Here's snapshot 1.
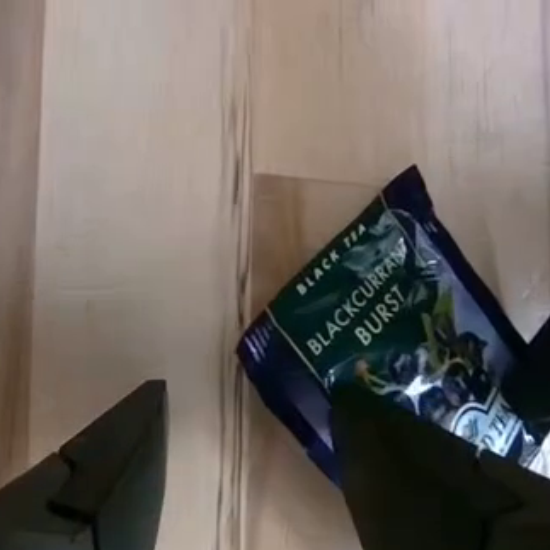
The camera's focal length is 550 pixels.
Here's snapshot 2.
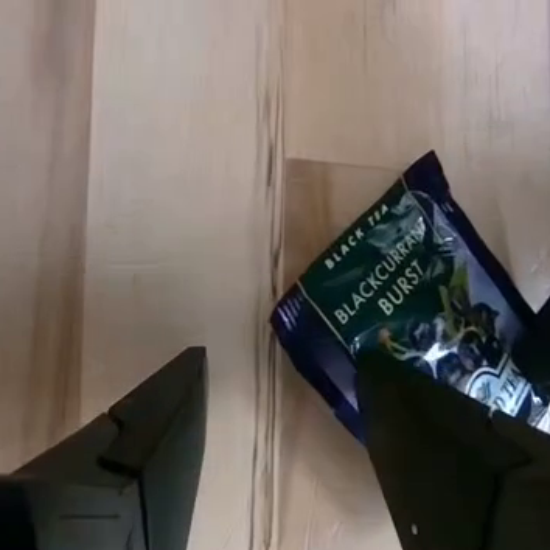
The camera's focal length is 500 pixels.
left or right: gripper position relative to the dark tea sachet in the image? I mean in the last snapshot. Left.
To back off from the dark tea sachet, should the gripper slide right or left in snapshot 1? Left.
